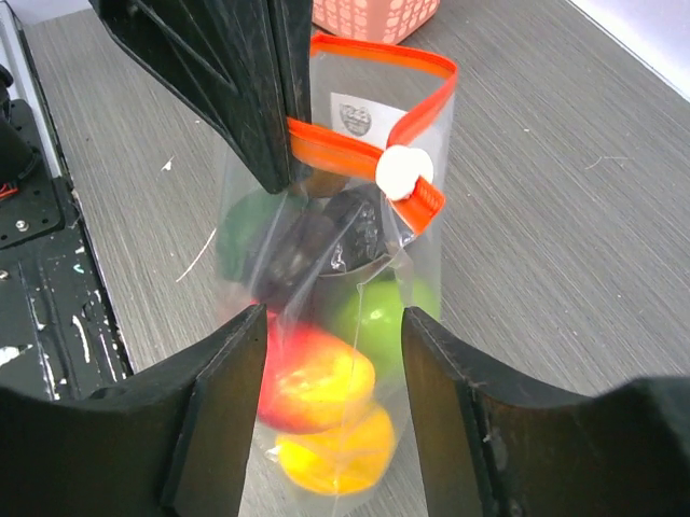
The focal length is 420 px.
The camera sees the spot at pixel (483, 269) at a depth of 16.4 in.
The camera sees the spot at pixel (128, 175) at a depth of 18.2 in.
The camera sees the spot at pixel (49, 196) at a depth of 17.3 in.
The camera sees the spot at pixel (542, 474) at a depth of 2.1 in.
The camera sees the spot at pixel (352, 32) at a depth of 20.7 in.
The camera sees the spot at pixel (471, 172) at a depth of 18.4 in.
